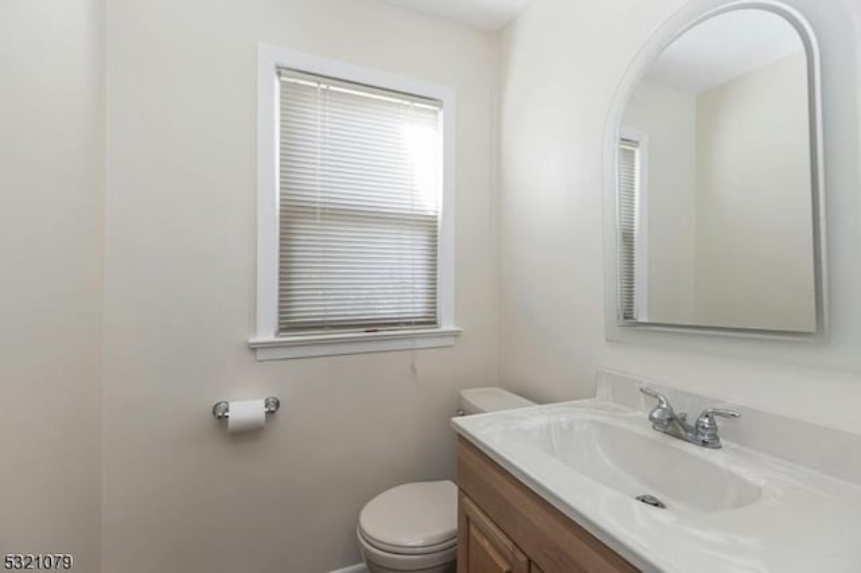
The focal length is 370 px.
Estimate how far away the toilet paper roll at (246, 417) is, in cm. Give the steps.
Opposite edges: (227, 415), (266, 415)
Physical span: about 15.0 cm
Span in pixels = 266 - 227 = 39 px
Distance from the camera = focal length * physical span / span in pixels = 370 * 15.0 / 39 = 142.3 cm
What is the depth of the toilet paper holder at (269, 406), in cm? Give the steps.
Opposite edges: (212, 411), (280, 404)
Physical span: about 26.7 cm
Span in pixels = sqrt((280 - 212)^2 + (411 - 404)^2) = 68 px
Distance from the camera = focal length * physical span / span in pixels = 370 * 26.7 / 68 = 145.3 cm
